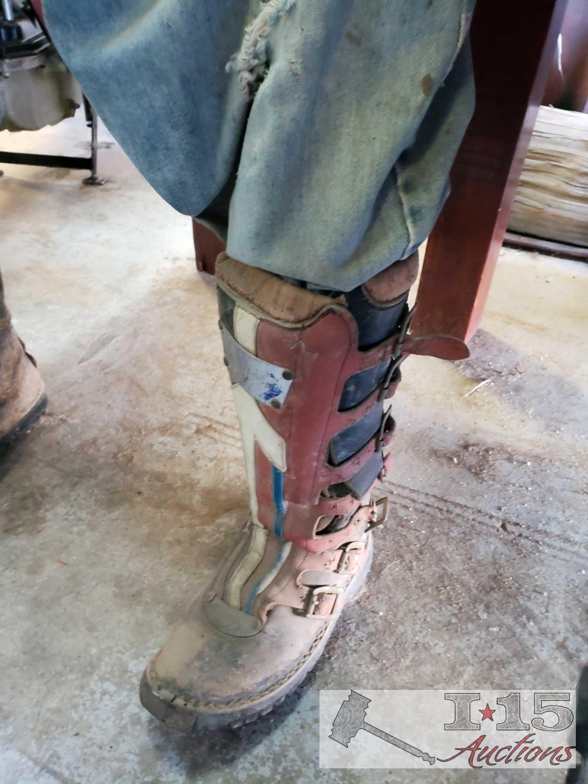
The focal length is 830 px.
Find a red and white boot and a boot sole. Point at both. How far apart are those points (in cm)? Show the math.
Red and white boot: at (293, 485), depth ≈ 66.4 cm
Boot sole: at (255, 701), depth ≈ 68.2 cm
Difference in the image plane ≈ 18.1 cm
Depth difference = 68.2 − 66.4 = 1.8 cm
Straight-line distance = √(difference in the image plane² + depth difference²) = √(18.1² + 1.8²) = 18.2 cm
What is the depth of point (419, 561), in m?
0.838
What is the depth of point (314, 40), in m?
0.489
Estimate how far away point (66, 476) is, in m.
0.924
